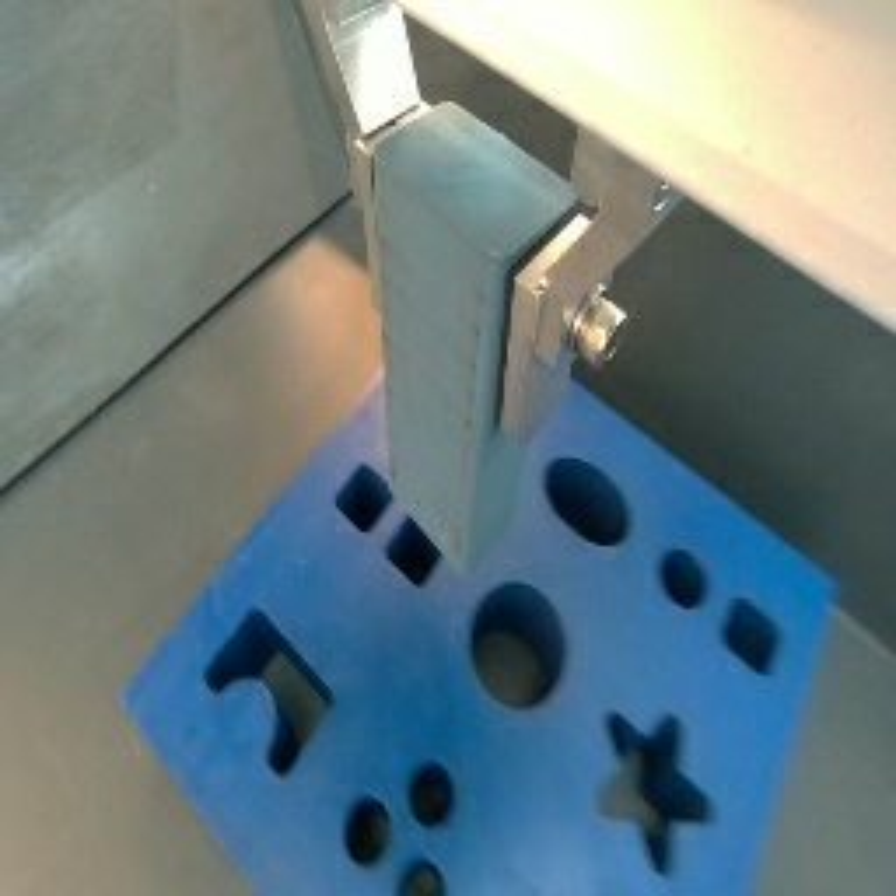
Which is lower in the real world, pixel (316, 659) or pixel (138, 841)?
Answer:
pixel (138, 841)
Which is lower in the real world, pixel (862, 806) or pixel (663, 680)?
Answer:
pixel (862, 806)
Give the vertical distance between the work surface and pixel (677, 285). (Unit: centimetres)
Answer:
7.3
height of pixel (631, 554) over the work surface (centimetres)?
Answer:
5.0
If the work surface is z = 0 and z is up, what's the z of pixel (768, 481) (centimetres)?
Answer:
2.7
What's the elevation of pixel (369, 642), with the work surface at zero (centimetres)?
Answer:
5.0
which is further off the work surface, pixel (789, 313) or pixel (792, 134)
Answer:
pixel (792, 134)
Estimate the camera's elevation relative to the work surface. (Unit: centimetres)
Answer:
28.5
